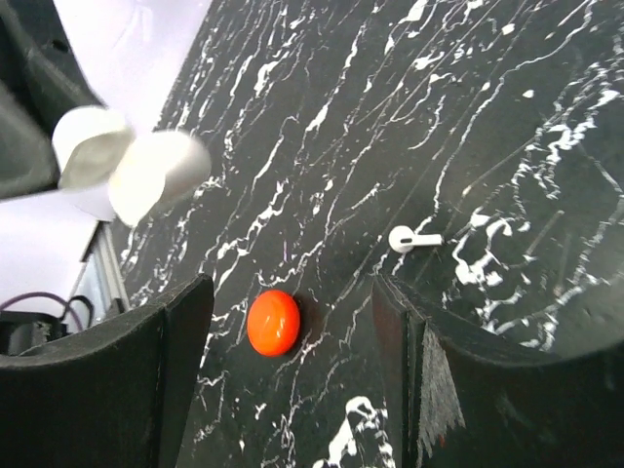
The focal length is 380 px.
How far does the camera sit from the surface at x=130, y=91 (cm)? The depth is 61.5 cm.
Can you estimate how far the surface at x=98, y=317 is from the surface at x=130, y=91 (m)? My estimate is 0.368 m.
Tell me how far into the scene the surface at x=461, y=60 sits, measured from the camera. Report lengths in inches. Depth: 9.6 in.
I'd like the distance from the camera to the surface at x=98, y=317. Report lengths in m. 0.612 m.
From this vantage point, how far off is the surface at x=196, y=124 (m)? It's roughly 0.513 m from the lens.
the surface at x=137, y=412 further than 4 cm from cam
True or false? true
